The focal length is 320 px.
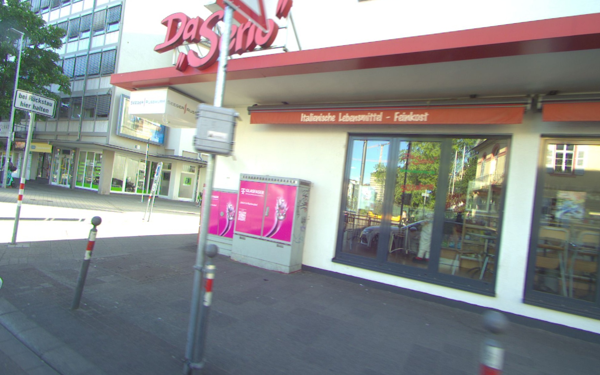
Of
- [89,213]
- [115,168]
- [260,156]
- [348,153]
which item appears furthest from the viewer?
[115,168]

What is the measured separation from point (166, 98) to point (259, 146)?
6.92 ft

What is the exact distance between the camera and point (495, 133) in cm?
496

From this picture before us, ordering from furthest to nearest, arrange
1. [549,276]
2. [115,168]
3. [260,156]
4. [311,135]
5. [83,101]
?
1. [115,168]
2. [83,101]
3. [260,156]
4. [311,135]
5. [549,276]

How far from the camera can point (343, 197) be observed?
6.07 metres

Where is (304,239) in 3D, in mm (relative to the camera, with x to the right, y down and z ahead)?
(86, 1003, 6296)

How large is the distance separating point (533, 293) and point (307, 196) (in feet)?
12.9

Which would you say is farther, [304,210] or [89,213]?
[89,213]

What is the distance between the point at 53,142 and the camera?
73.2 feet

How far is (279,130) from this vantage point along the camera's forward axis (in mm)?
6865

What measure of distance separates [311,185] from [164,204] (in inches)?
740

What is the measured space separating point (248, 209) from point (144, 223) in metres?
6.60

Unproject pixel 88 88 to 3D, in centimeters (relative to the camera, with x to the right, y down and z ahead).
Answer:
(-1589, -715, 2431)

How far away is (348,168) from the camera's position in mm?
6121

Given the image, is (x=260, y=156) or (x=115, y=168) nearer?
(x=260, y=156)

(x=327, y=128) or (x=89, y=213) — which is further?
(x=89, y=213)

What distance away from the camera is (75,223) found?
9.23 meters

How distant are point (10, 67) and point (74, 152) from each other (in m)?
6.46

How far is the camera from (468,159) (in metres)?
12.6

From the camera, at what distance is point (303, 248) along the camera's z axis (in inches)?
247

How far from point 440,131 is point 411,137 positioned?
1.60 ft

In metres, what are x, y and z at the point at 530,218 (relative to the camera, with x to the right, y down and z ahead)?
(3.37, 0.43, 4.64)

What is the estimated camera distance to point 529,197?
467 cm
